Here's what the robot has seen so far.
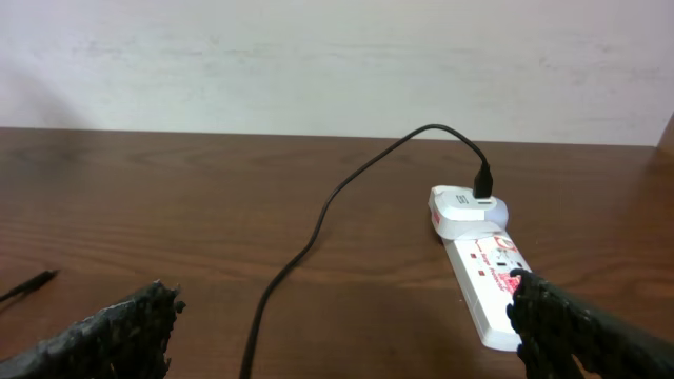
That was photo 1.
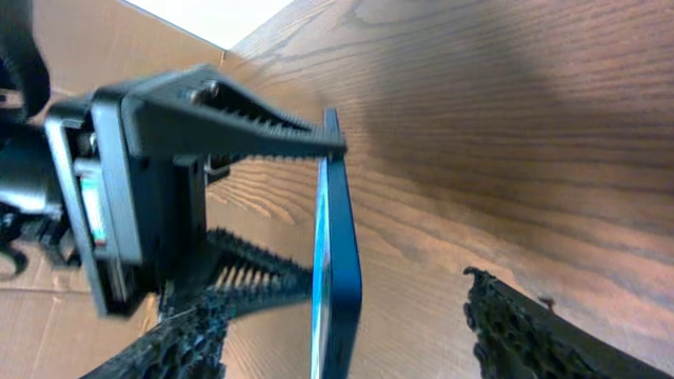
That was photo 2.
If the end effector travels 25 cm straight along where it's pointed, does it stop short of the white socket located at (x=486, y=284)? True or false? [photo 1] False.
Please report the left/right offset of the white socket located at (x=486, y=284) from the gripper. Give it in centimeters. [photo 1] 13.1 cm right.
